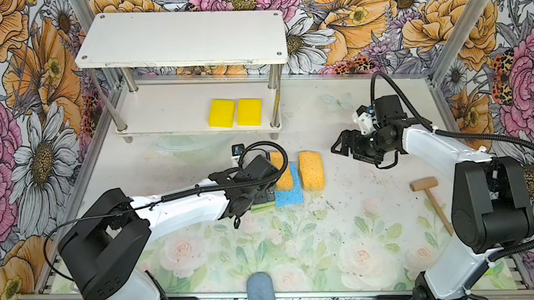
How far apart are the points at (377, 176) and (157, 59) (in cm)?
69.0
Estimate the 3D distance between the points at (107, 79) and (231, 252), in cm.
79.0
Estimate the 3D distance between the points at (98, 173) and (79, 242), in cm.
58.6
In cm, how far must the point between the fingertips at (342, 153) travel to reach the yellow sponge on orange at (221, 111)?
38.2
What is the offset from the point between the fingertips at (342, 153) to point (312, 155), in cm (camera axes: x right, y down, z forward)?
-8.0, 1.1, 4.1
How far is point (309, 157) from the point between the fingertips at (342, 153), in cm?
9.8
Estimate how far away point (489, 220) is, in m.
0.49
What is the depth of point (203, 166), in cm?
101.2
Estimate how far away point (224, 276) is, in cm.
81.0
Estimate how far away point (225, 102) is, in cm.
106.0
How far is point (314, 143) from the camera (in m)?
1.08
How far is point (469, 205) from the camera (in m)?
0.50
